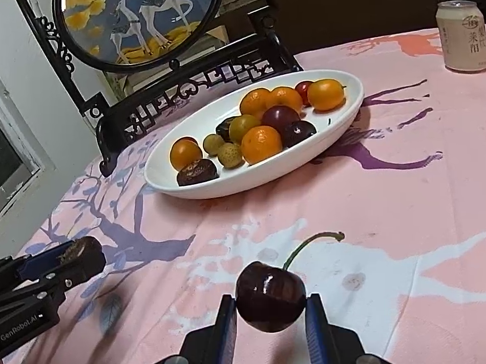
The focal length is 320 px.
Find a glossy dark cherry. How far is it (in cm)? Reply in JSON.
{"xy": [270, 302], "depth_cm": 11.2}
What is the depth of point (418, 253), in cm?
17.0
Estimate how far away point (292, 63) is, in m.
0.460
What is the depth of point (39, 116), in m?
1.050
